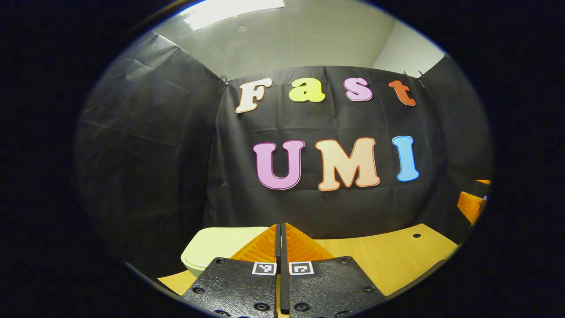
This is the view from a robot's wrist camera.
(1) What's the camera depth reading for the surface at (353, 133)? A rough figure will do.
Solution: 68 centimeters from the camera.
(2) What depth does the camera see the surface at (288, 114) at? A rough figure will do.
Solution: Approximately 79 centimeters.
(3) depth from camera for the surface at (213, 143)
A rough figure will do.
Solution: Roughly 88 centimeters.
